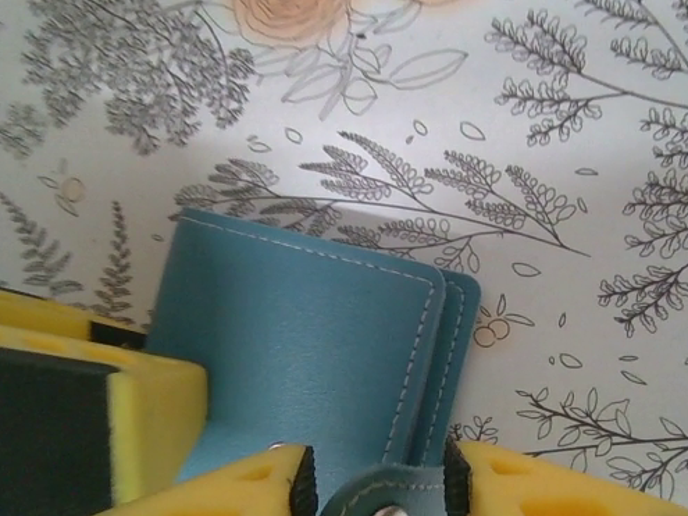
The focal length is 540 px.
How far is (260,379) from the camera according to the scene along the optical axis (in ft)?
0.424

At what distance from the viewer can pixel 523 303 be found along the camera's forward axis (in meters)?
0.128

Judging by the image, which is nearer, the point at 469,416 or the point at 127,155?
the point at 469,416

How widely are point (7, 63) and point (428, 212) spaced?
14.6 cm

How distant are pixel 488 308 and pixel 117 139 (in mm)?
118

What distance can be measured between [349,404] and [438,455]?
0.023 meters

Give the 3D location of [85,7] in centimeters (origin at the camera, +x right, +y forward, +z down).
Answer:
(-8.1, 17.3, -7.8)

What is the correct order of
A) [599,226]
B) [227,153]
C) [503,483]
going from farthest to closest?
[227,153] → [599,226] → [503,483]

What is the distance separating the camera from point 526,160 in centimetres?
13.1

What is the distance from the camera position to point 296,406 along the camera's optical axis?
0.126 meters

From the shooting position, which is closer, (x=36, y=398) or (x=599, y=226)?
(x=36, y=398)

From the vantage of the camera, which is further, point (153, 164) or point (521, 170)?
point (153, 164)

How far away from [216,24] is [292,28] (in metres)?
0.024

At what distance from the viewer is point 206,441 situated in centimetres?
13.2

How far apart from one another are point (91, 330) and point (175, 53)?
83 millimetres

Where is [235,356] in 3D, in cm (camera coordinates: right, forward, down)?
(-2.6, 13.2, 2.4)

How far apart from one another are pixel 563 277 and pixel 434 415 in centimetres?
4.4

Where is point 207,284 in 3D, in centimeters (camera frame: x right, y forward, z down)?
(-3.4, 13.6, 0.7)

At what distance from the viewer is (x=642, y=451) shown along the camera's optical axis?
0.387 ft

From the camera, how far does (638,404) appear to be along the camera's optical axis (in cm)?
11.9

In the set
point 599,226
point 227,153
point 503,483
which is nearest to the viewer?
point 503,483

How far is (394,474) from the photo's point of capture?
3.88 inches

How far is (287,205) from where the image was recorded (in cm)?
14.8
